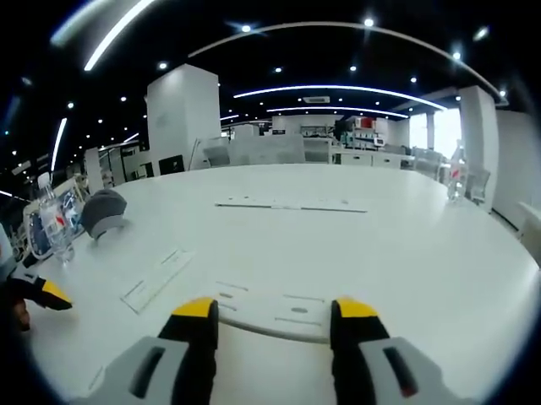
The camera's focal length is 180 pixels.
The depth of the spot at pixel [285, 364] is 8 cm.
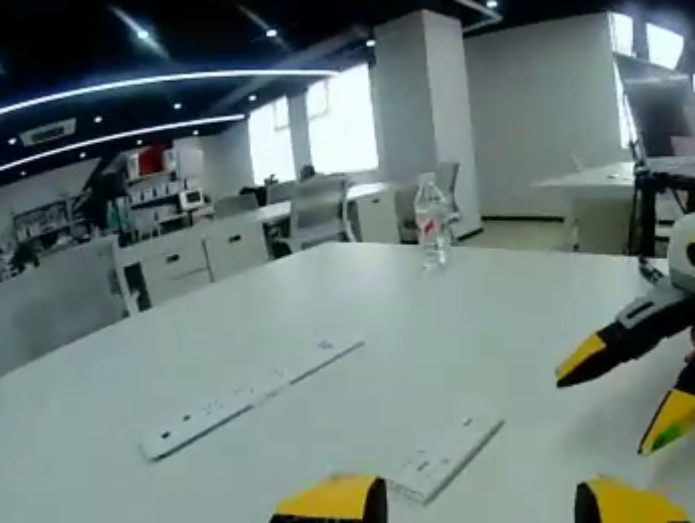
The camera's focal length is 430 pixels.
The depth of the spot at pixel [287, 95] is 607 cm.
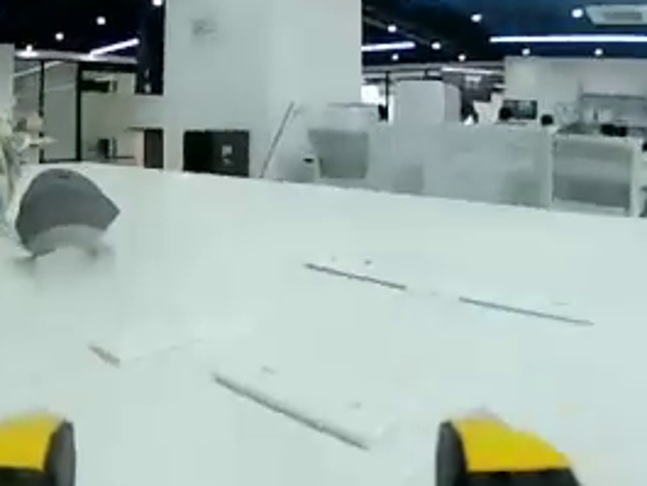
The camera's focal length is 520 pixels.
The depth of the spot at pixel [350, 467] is 21 cm.
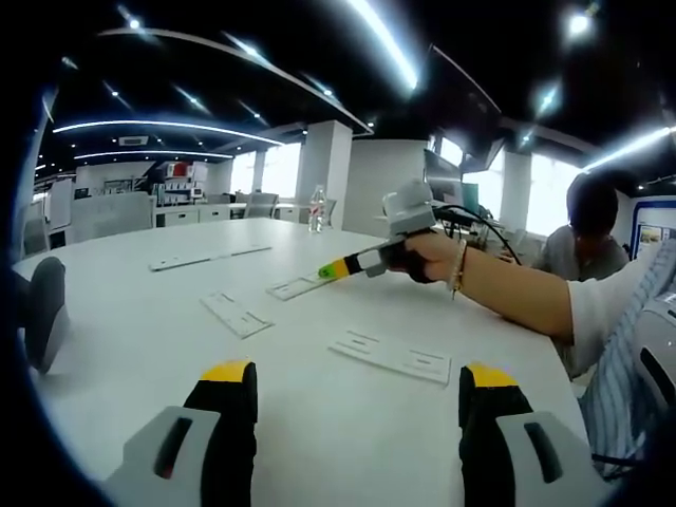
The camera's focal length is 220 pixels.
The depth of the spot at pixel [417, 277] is 32 cm.
